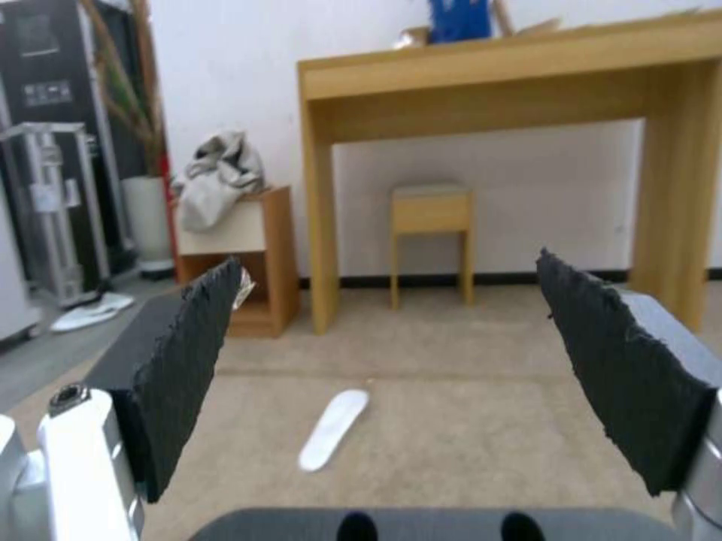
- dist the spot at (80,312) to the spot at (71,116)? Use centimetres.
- 114.2 cm.
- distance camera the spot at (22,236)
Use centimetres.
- 205.3 cm.
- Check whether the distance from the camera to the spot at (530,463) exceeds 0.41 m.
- Yes.
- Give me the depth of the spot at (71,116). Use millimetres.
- 2339 mm.
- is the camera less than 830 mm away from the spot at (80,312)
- No.
